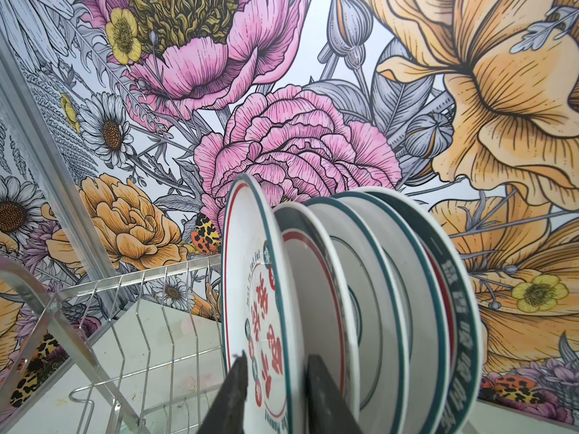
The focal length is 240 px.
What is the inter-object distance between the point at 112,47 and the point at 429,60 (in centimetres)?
42.6

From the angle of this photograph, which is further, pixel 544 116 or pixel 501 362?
pixel 501 362

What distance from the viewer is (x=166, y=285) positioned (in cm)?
59.2

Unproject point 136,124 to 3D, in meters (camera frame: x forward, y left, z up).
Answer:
(0.405, 0.259, 0.145)

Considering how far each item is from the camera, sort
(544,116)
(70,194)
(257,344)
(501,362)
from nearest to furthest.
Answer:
(257,344) → (544,116) → (501,362) → (70,194)

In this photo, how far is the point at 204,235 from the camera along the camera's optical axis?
0.479 m

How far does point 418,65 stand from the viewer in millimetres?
284

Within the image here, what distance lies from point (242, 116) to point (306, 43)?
11.8 centimetres

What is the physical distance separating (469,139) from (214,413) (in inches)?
14.07

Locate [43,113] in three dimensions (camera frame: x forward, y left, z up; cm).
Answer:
(44.3, 46.3, 18.2)

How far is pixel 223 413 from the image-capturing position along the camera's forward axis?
60mm

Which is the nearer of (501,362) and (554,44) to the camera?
(554,44)

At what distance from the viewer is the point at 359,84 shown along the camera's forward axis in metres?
0.305

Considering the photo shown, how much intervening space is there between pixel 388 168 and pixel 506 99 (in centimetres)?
12.8

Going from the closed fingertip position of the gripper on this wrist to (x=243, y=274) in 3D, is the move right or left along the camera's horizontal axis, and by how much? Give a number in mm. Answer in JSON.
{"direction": "left", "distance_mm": 29}

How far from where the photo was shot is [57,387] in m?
0.456

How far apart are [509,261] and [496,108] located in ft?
0.642

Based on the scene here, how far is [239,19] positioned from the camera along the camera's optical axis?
30.7 cm

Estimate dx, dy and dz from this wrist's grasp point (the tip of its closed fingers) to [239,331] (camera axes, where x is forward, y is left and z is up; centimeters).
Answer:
(9.6, 3.4, -3.0)

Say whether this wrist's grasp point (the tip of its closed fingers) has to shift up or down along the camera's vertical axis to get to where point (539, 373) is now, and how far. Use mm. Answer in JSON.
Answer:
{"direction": "down", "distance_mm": 190}

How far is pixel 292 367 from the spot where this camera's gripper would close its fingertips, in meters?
0.017

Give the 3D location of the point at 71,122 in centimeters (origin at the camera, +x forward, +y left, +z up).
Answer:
(43.5, 40.2, 16.3)

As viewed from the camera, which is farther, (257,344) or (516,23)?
(516,23)

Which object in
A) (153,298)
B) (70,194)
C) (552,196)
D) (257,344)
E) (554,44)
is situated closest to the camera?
(257,344)

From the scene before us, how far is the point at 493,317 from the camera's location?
1.288 ft

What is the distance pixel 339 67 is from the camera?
30.2 centimetres

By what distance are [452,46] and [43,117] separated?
25.94 inches
